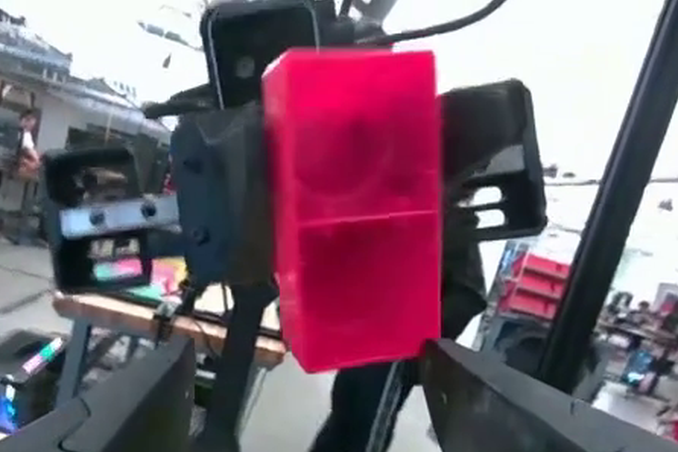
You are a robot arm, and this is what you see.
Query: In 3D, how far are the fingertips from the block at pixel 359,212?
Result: 3.4 cm.
